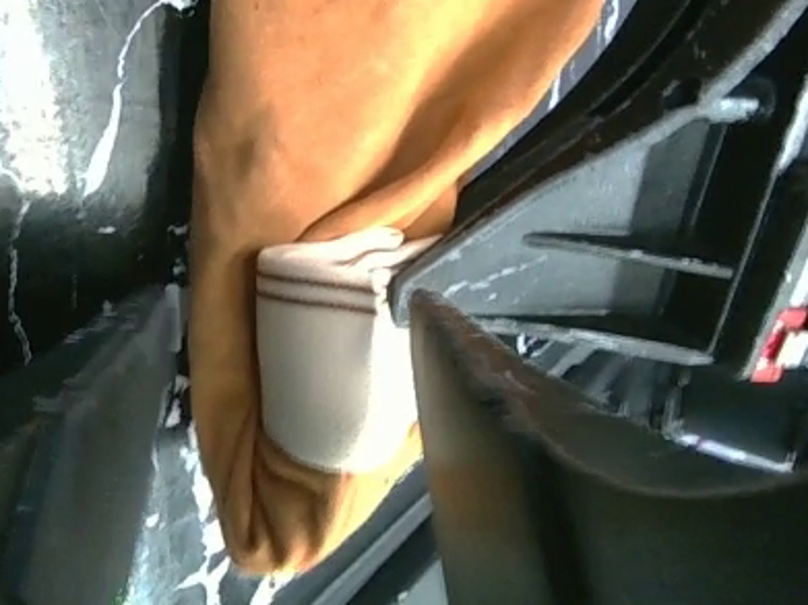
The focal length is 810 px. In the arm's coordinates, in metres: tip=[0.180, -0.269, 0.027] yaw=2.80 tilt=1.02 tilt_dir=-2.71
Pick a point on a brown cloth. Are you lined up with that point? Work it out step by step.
Brown cloth: at (404, 3)
Spot straight below the gripper: (284, 312)
Offset right in the picture ≈ 0.023 m
Offset up in the picture ≈ 0.056 m
Picture right, in the arm's axes = (cos(yaw), sin(yaw)) = (cos(2.80), sin(2.80)) = (-0.942, 0.335)
Picture up, in the arm's axes = (-sin(yaw), cos(yaw)) = (-0.335, -0.942)
Move = offset right × picture right + offset up × picture up = 0.023 × (-0.942, 0.335) + 0.056 × (-0.335, -0.942) = (-0.040, -0.045) m
Goal = tip + move = (0.180, -0.269) + (-0.040, -0.045) = (0.140, -0.314) m
Distance to move = √((-0.040)² + (-0.045)²) = 0.060 m
Lined up (within 0.02 m)? 0.060 ≥ 0.02, so no
